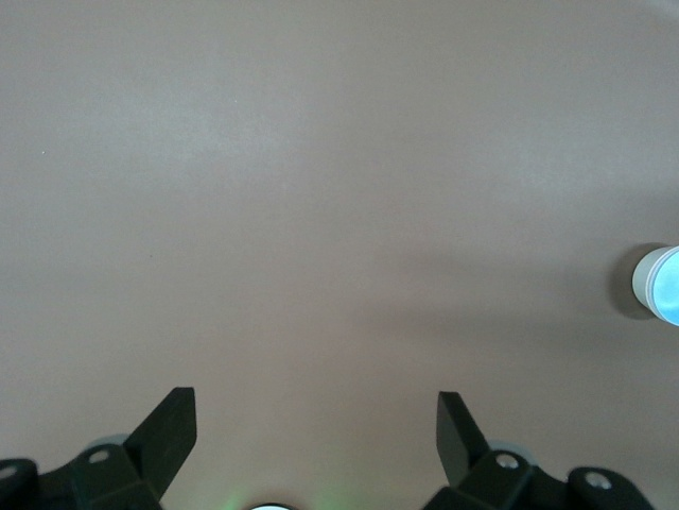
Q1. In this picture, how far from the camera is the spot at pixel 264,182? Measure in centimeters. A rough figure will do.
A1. 60 cm from the camera.

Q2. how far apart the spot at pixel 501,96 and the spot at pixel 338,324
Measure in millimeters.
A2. I'd say 408 mm.

